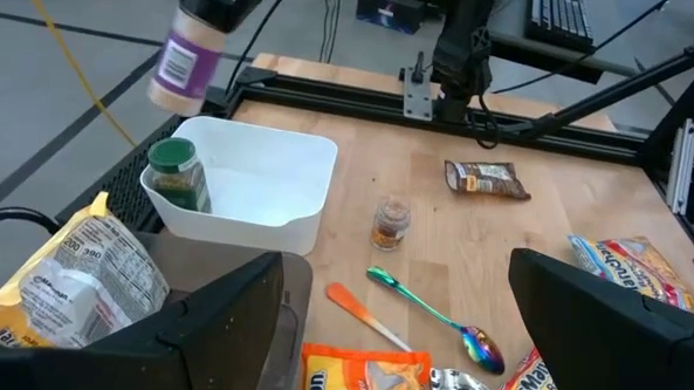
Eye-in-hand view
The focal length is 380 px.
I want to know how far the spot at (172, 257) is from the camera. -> It's 38.6 cm away.
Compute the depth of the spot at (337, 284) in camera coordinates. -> It's roughly 42.3 cm from the lens.
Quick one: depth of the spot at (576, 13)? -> About 91.7 cm.
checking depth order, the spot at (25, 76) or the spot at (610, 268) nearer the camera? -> The spot at (610, 268) is nearer the lens.
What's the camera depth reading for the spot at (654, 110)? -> Somewhere near 245.4 cm.
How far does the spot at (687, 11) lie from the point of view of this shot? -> About 419.6 cm from the camera.
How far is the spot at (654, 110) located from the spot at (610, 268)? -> Roughly 275.8 cm.
